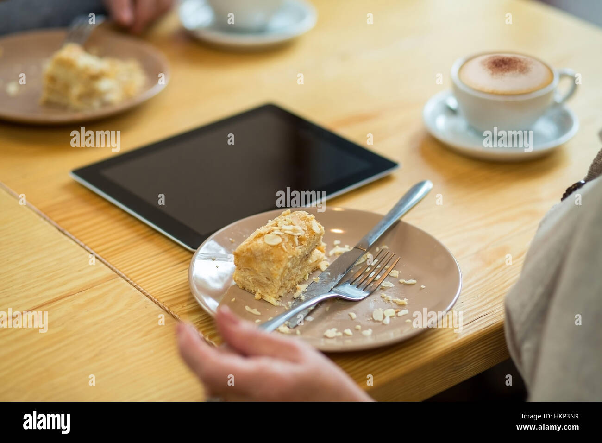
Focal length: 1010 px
[request] how long is the thing, the white saucer seen at <473, 137>
Give it in cm. Reply in plain English.
[reply] Roughly 14.9 cm at its longest.
[request] Does a 3 cm opening suffice to grasp the silver fork seen at <345, 287> across its width? Answer yes or no.
[reply] Yes
[request] Tell me the distance from the viewpoint to the white saucer seen at <473, 137>. Give it in cm. Reply in plain English.
[reply] Close to 102.1 cm.
[request] What's the overall length of the beige ceramic plate seen at <335, 311> (cm)? Reply in plain English.
[reply] Roughly 21.2 cm.
